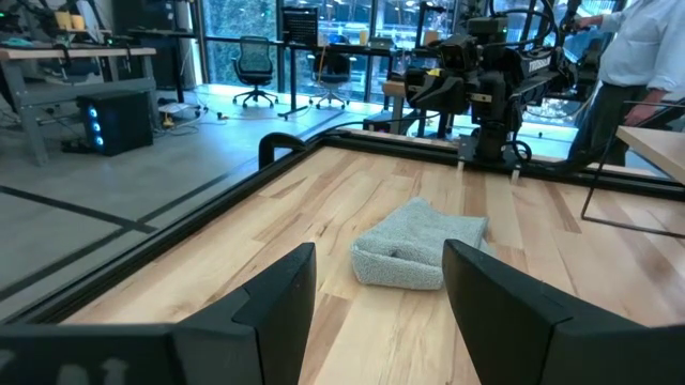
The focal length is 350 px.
Let me know the depth of the spot at (86,124). Use feet. Round it. Just the number.
Answer:
8
Which object lies further away from the lens, the spot at (215,64) or the spot at (632,253)?
Answer:
spot at (215,64)
From the camera's point of view, how much farther is the spot at (207,37) than the spot at (217,335) in feet? Round it. Just the number.
Answer:
14
